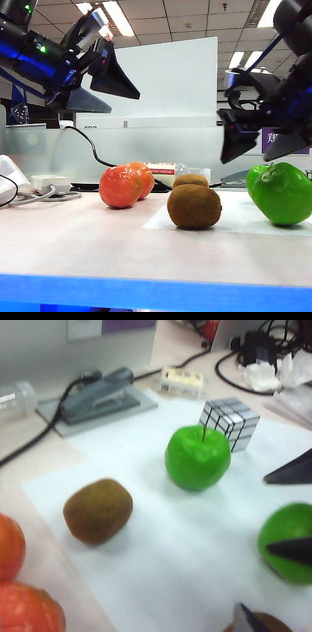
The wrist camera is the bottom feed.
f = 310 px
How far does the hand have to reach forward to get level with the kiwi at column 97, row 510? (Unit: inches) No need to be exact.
approx. 7 in

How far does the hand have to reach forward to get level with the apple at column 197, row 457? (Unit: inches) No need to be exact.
approx. 10 in

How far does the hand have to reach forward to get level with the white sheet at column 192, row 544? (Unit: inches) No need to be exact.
approx. 8 in

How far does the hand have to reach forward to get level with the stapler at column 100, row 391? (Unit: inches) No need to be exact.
approx. 15 in

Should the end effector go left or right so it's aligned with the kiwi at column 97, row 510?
left

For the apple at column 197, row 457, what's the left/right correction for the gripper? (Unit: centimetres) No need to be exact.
right 7 cm

